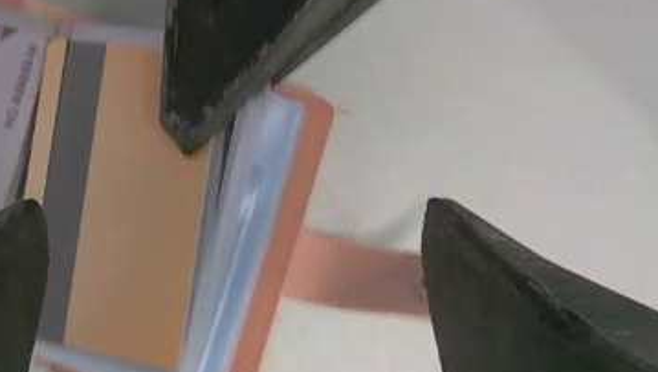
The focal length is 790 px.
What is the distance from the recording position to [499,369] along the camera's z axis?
0.111 meters

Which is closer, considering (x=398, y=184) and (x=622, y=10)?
(x=398, y=184)

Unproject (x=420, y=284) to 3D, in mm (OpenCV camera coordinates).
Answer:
(27, 30, 251)

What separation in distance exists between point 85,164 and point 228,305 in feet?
0.194

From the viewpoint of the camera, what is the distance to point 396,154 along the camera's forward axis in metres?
0.260

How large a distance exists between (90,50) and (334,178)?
0.086 metres

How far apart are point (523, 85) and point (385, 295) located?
8.5 cm

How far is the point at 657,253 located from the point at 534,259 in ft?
0.574

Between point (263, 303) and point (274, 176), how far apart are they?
38mm

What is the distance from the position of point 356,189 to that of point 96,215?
83 mm

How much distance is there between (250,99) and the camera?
0.678 feet

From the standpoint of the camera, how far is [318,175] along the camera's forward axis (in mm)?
252

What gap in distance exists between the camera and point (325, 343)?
0.246m

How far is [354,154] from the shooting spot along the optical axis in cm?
25.7

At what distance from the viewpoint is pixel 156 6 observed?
25.1cm

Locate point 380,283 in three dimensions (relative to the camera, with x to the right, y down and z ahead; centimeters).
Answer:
(1.5, 3.0, 25.1)

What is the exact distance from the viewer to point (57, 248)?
220mm

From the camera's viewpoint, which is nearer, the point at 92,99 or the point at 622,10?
the point at 92,99

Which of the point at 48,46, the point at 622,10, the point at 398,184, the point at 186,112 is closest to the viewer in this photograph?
the point at 186,112

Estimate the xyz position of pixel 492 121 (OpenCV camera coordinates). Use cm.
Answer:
(5.3, -2.2, 26.7)

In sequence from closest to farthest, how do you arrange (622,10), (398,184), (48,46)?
(48,46)
(398,184)
(622,10)

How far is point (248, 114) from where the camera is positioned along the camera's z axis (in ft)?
0.738

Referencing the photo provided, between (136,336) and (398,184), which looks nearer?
(136,336)
